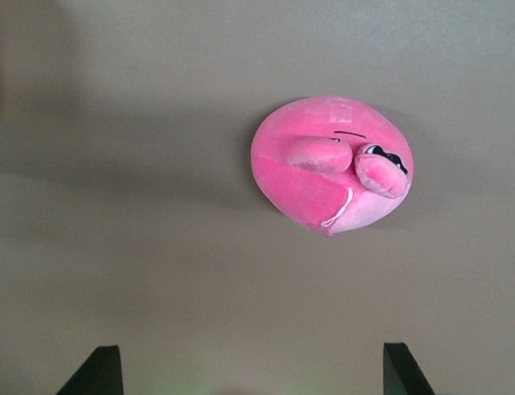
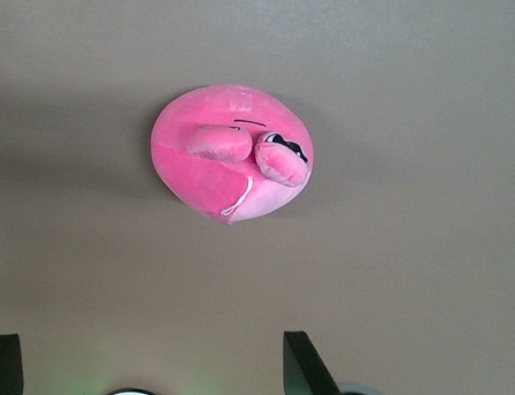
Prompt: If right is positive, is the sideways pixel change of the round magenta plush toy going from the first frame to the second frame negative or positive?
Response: Negative

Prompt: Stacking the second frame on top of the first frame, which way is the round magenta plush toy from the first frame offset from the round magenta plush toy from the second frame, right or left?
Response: Right

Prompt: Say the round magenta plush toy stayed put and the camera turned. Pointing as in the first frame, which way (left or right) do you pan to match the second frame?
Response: Right

